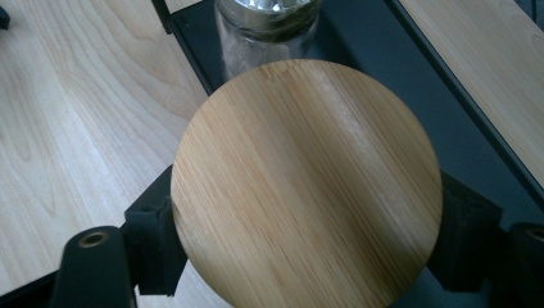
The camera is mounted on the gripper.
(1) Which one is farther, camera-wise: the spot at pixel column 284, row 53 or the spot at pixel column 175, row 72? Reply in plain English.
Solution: I'd go with the spot at pixel column 175, row 72.
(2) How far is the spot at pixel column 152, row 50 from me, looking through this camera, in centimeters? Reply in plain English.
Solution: That's 24.7cm.
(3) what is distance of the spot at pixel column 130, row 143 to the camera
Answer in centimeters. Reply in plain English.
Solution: Around 22.6cm.
